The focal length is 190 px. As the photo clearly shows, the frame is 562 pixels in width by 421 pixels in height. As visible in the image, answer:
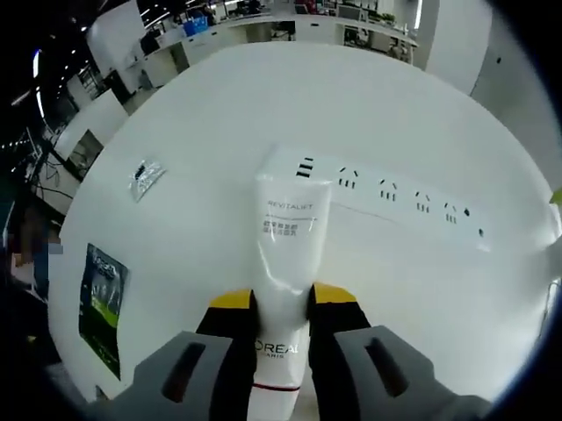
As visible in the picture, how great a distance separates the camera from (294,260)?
11.0cm

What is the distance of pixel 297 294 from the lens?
0.100 m

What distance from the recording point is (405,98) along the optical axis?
243 millimetres

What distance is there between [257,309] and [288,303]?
1.8cm

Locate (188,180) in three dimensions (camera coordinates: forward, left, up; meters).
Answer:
(0.190, 0.106, 0.030)

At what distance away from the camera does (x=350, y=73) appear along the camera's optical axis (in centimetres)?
29.1

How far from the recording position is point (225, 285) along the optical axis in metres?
0.136

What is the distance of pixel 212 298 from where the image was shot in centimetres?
13.1

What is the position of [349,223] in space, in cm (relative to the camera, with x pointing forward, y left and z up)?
(15.1, -5.7, -1.4)

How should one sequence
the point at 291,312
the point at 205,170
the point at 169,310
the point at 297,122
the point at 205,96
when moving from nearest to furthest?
the point at 291,312 < the point at 169,310 < the point at 205,170 < the point at 297,122 < the point at 205,96

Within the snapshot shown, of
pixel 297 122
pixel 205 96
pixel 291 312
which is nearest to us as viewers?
pixel 291 312

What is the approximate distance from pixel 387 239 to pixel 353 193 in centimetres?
5.3

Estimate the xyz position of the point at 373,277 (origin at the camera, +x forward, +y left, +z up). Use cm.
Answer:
(12.8, -7.3, -5.7)

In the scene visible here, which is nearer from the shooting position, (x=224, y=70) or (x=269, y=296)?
(x=269, y=296)

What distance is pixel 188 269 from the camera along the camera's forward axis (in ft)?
0.472

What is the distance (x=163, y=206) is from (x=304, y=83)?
28.7 cm

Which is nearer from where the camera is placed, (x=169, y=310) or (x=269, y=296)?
(x=269, y=296)

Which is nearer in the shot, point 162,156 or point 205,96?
point 162,156

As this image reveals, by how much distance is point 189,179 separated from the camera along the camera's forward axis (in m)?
0.190

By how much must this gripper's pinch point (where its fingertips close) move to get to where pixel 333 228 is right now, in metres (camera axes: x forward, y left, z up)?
(0.023, -0.031, 0.037)

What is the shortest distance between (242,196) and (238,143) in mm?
75

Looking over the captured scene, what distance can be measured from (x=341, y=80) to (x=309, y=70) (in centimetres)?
7.3

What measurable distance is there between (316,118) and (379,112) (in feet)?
0.335

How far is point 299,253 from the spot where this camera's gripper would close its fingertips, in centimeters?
3.0

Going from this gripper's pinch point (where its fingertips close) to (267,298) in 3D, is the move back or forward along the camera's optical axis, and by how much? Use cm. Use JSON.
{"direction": "back", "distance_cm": 3.0}

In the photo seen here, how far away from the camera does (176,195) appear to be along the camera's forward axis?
182 mm

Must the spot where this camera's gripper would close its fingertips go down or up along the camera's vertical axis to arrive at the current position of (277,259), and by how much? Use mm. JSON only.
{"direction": "up", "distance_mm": 24}
